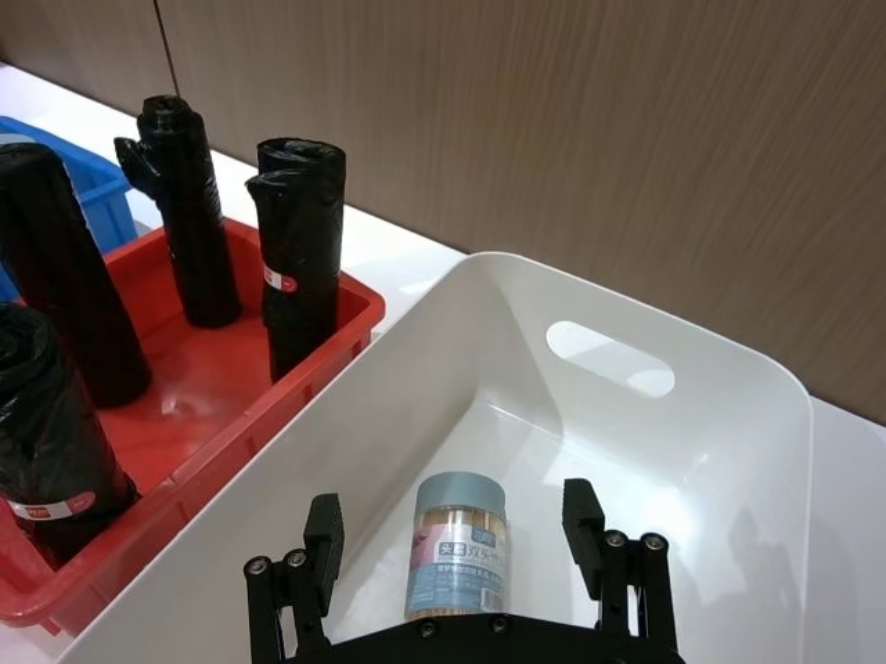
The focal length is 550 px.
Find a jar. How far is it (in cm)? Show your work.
Location: (460, 536)
Endpoints: (412, 543), (507, 550)
Apparent size = √((507 - 412)² + (550 - 543)²) = 95 px
True size ≈ 4.7 cm
Depth = focal length · true size / apparent size = 550 · 4.7 / 95 = 27.2 cm
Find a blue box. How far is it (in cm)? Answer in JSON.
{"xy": [100, 183], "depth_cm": 44.7}
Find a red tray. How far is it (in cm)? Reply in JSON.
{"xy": [211, 411], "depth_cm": 36.2}
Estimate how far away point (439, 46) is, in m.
0.416
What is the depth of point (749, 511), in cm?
26.4
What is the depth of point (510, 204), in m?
0.465
